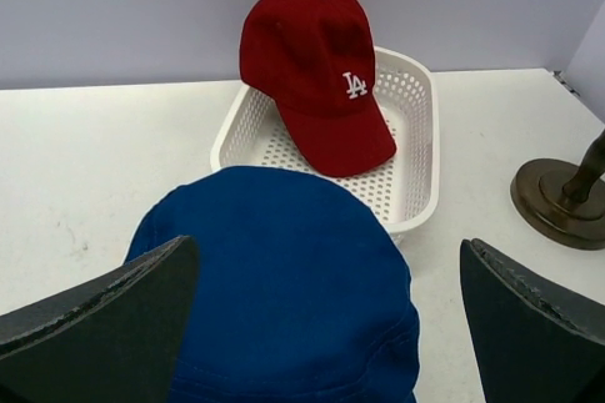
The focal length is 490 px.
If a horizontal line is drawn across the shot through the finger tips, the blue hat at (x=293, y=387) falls below it.
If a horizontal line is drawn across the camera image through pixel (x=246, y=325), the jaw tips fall above it.
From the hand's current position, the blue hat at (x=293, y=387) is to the left.
